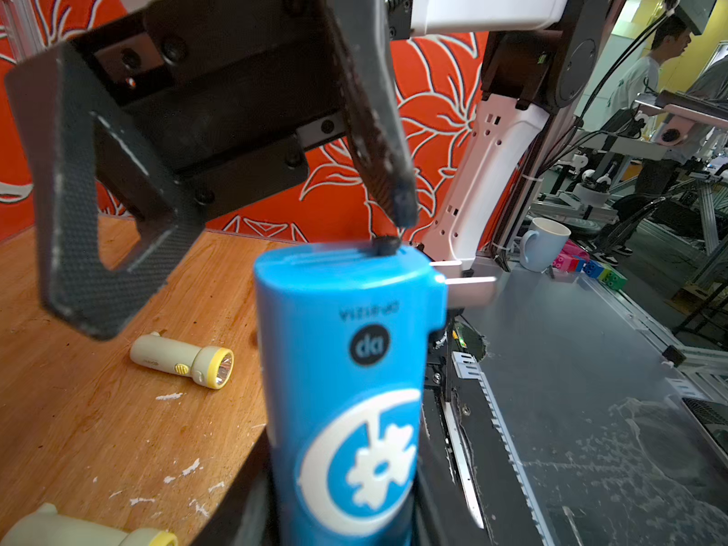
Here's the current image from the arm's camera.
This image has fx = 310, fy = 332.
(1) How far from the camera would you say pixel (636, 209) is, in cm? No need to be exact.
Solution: 118 centimetres.
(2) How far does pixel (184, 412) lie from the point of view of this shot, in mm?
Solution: 345 millimetres.
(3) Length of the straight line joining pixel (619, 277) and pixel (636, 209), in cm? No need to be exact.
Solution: 63 centimetres.
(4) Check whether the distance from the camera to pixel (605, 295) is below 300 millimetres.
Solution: No.
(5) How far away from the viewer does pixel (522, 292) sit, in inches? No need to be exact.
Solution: 27 inches.
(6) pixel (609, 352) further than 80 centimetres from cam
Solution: No.
